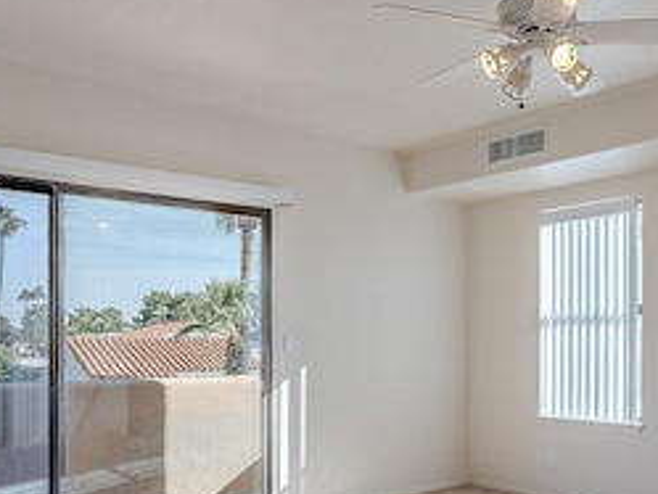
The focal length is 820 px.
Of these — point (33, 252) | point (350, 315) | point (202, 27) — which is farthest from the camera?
point (350, 315)

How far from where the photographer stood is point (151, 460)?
5289 mm

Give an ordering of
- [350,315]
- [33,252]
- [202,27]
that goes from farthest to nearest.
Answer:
[350,315] → [33,252] → [202,27]

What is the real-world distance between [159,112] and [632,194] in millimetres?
3069

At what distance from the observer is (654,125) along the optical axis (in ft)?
14.8

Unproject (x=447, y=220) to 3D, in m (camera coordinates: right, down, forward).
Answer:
(0.98, -0.21, 6.71)

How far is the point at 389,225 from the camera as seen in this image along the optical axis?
640 cm

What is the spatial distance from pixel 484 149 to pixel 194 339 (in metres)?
2.32

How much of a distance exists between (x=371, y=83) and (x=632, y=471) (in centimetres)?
306

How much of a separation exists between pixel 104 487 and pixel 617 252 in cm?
360

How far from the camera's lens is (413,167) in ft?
21.1

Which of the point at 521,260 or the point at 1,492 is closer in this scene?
the point at 1,492

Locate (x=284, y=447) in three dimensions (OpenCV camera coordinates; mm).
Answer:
(-288, 1391, 5760)

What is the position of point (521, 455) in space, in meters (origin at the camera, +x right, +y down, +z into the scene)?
(1.49, 1.63, 6.14)

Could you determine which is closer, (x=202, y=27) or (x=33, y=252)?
(x=202, y=27)

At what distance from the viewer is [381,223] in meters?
6.36

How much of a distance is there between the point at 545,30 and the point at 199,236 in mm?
3047

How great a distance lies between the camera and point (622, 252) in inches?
215

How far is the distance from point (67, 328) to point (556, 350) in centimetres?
326

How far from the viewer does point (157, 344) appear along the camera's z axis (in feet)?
17.5

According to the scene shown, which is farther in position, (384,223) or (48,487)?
(384,223)

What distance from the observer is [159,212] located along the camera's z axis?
18.0ft

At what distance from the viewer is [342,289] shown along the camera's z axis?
20.1 feet
